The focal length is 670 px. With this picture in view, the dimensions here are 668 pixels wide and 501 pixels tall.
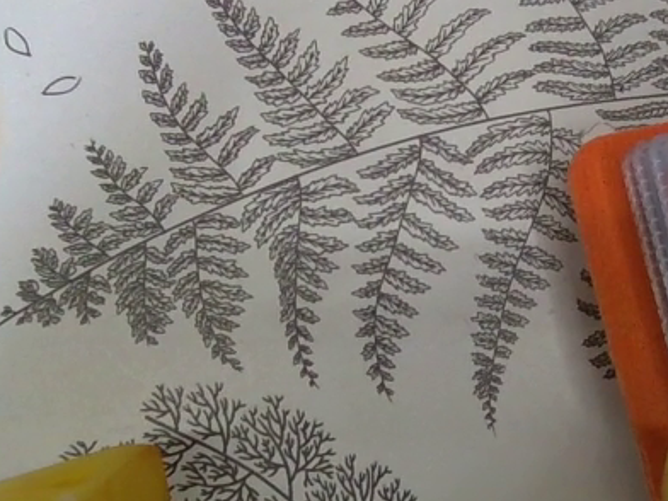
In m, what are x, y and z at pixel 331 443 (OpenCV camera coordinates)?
(0.000, 0.032, 0.111)

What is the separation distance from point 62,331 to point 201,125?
42 millimetres

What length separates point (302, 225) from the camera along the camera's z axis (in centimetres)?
11.8

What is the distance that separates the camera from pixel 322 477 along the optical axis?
4.33 inches

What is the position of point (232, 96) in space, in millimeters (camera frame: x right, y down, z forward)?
(-18, -28, 123)

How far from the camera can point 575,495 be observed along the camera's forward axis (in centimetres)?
10.7

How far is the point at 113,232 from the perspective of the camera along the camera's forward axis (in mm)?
119

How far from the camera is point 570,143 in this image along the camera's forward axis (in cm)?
11.8

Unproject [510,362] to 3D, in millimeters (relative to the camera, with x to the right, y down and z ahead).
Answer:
(30, 19, 111)

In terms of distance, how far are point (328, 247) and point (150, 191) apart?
3.3 centimetres

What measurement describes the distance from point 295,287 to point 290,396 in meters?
0.018

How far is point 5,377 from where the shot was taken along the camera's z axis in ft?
0.380

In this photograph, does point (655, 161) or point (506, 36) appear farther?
point (506, 36)

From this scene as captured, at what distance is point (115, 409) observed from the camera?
0.114 meters

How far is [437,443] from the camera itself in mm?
110

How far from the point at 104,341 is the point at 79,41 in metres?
0.055

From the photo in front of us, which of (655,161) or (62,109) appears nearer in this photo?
(655,161)

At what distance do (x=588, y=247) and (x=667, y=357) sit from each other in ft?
0.069

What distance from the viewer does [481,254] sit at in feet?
0.377
